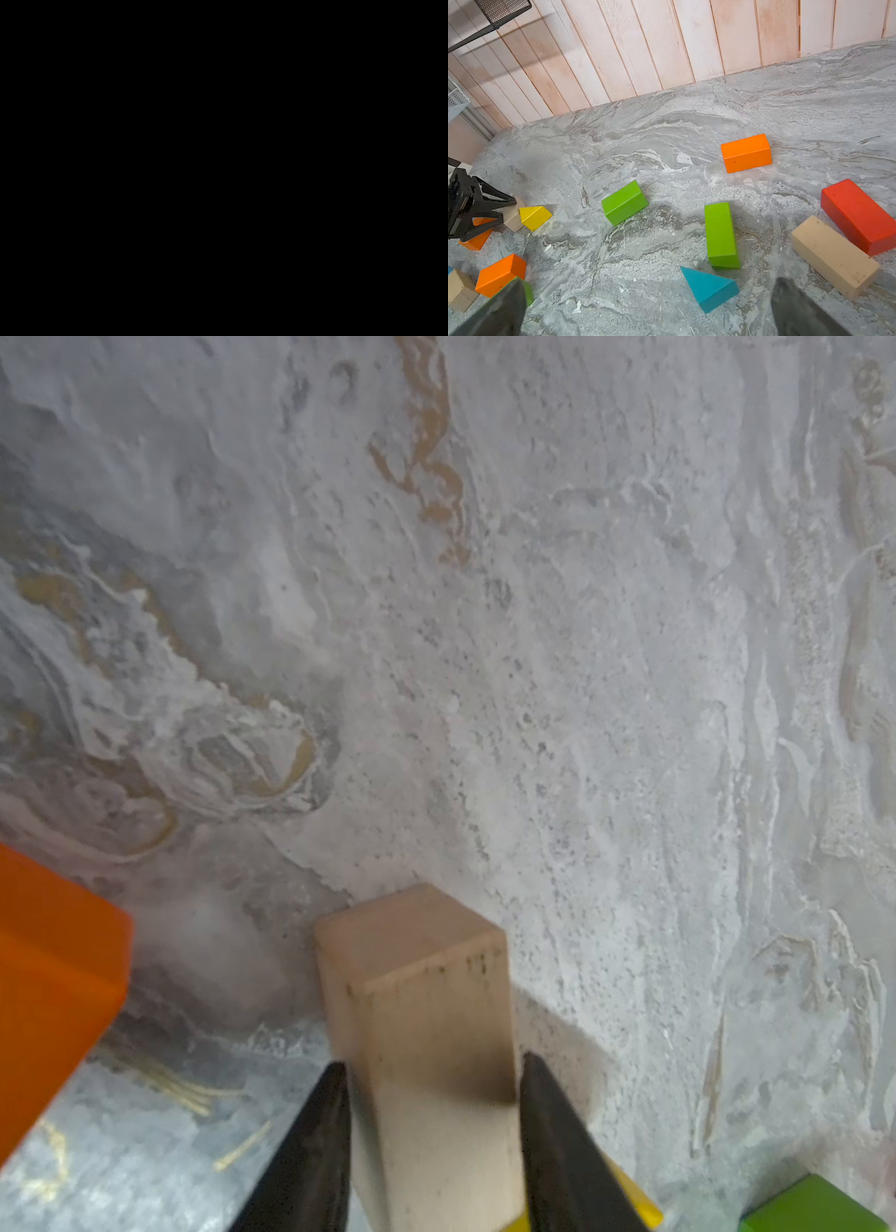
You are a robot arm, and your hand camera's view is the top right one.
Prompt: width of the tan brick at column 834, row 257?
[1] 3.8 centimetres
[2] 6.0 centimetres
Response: 1

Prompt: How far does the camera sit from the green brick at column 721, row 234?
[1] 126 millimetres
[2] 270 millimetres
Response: 2

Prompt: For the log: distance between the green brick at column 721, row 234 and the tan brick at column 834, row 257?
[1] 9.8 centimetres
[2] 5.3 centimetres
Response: 1

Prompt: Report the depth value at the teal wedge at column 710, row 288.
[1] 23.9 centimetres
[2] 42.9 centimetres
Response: 1

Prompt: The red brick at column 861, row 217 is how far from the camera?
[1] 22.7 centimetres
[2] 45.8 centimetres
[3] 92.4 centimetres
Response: 1

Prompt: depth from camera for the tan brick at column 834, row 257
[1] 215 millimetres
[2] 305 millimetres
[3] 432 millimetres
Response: 1

